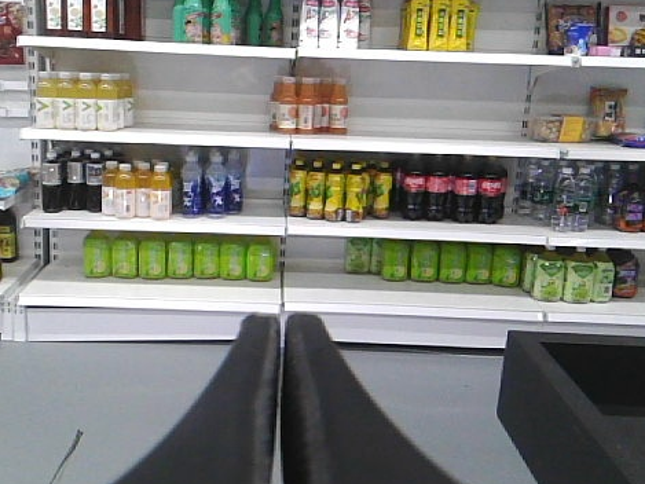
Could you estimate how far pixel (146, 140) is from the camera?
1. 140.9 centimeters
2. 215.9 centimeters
2.
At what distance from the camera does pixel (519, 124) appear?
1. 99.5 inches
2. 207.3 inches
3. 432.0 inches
1.
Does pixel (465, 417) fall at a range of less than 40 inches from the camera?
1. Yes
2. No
2.
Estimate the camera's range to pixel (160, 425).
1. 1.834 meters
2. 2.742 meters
1.
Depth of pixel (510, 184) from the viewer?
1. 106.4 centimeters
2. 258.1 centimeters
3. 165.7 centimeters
2.
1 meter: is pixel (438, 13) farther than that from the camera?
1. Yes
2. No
1.
